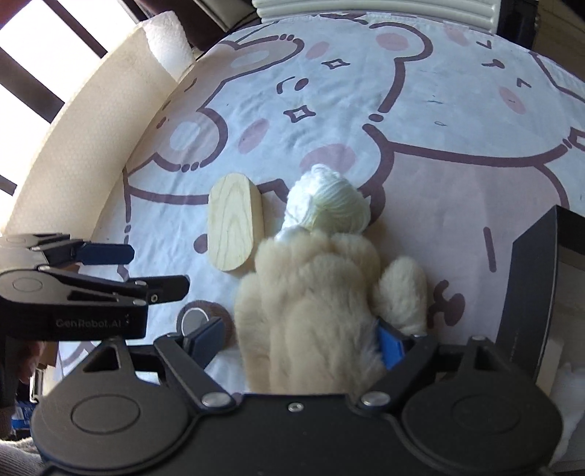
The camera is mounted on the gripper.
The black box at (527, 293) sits 12.6 centimeters from the camera.
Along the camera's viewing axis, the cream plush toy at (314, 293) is 12.2 centimeters out.
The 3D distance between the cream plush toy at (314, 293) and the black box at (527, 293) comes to 13.9 centimeters.
